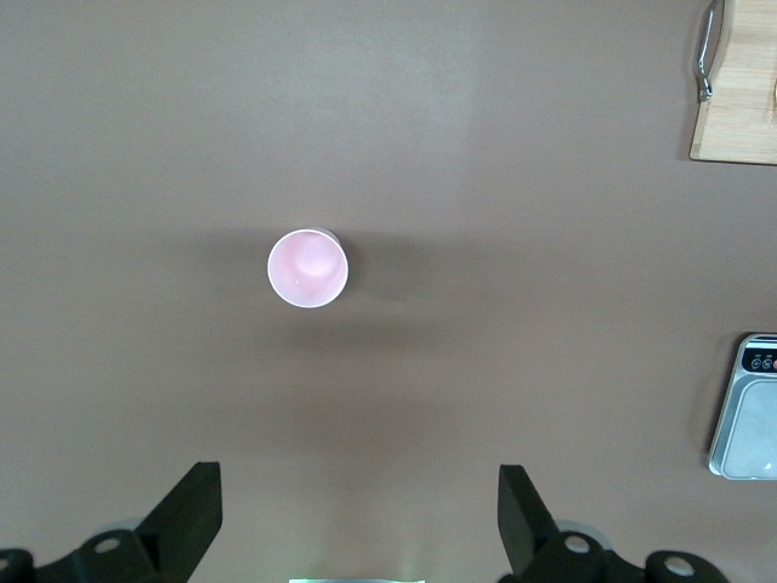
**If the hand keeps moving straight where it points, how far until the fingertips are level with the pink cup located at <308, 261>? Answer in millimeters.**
365

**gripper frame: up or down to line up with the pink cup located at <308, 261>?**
up

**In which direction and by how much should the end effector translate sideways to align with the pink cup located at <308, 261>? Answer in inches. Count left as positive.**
+3.3

